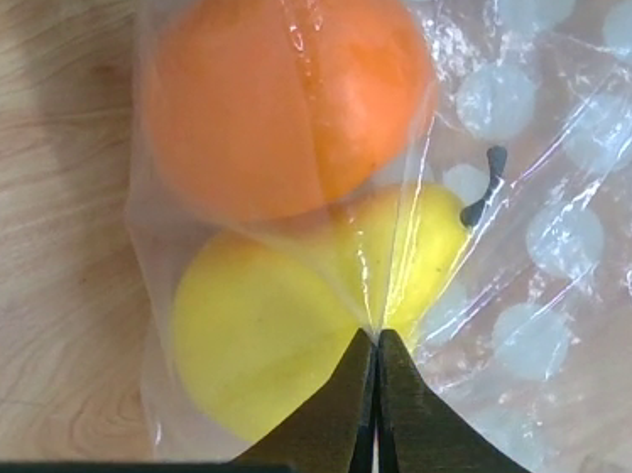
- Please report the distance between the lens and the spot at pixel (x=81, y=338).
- ~21.3 centimetres
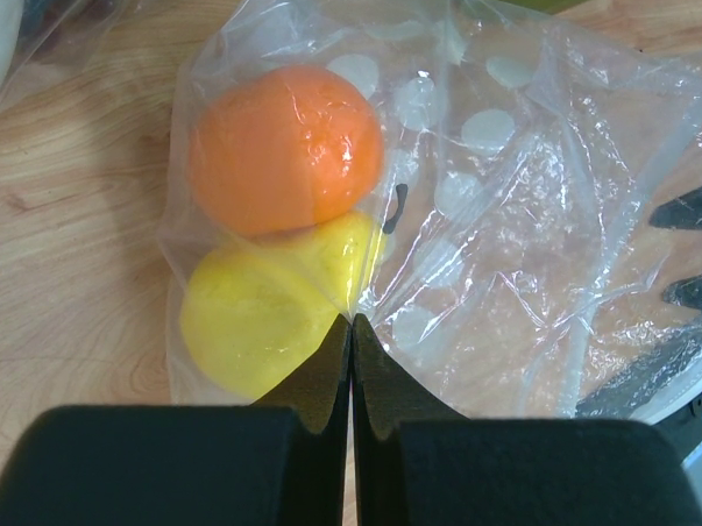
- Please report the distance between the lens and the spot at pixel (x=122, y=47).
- ~20.3 centimetres
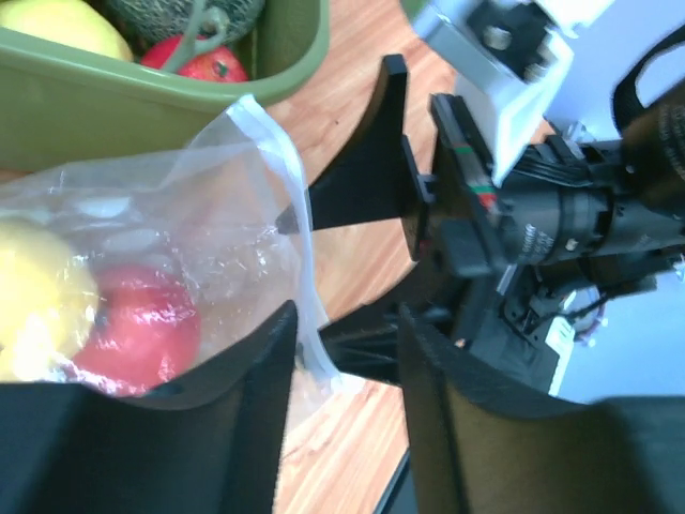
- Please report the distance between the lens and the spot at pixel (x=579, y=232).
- ~18.2 centimetres
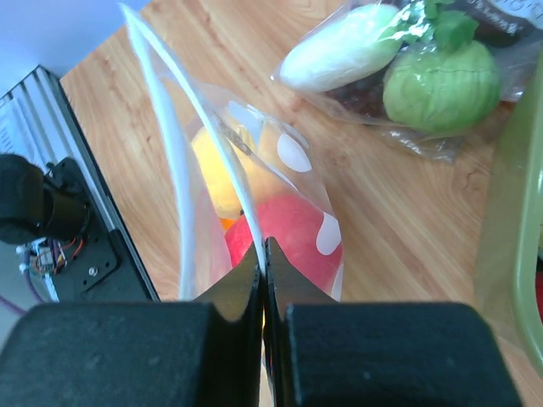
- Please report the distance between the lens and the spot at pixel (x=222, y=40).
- ~46.5 centimetres
